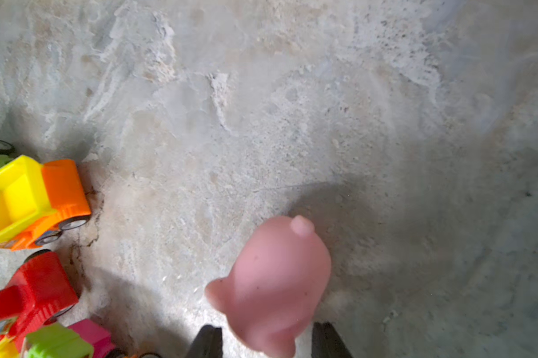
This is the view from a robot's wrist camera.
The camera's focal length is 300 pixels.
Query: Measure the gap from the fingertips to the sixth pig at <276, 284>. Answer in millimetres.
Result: The distance from the fingertips to the sixth pig at <276, 284> is 19 millimetres.
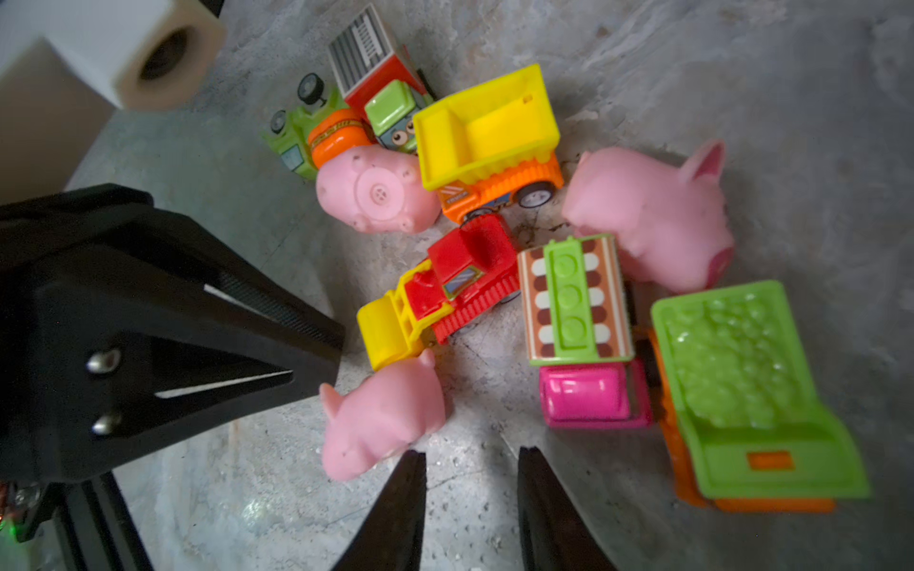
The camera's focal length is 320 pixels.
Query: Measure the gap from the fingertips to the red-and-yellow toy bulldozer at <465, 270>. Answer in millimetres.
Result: The distance from the fingertips to the red-and-yellow toy bulldozer at <465, 270> is 54 millimetres.
